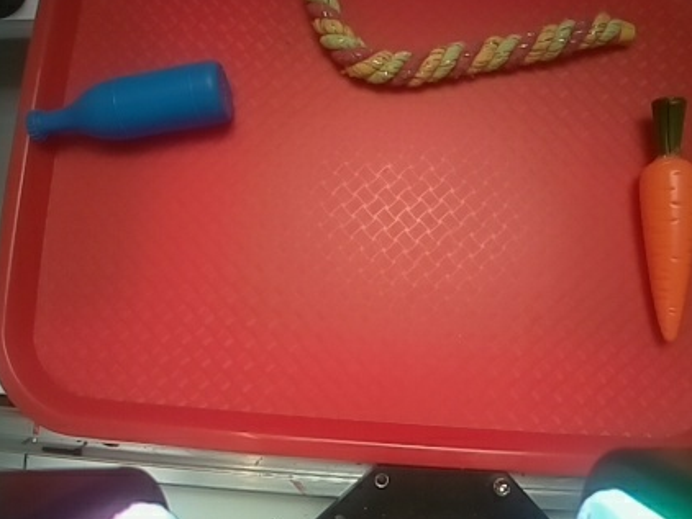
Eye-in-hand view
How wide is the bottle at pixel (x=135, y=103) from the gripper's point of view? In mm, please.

33 millimeters.

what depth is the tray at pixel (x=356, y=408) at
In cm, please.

29.2 centimeters.

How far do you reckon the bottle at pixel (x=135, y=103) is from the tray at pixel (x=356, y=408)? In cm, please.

20.0 centimeters.

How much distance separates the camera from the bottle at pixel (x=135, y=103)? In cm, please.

28.1 centimeters.

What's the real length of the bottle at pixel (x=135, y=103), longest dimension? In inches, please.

4.5 inches.

